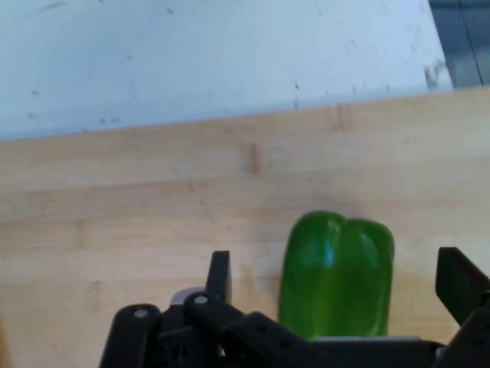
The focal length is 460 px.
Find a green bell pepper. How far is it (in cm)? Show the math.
Position in the image: (338, 270)
Edge pixels: (282, 272), (391, 282)
Span in the image = sqrt((391 - 282)**2 + (282 - 272)**2) = 109 px
Real span ~ 6.6 cm
Depth = focal length * real span / span in the image = 460 * 6.6 / 109 = 27.9 cm
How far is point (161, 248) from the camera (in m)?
0.34
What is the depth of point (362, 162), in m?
0.32
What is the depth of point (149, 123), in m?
0.37
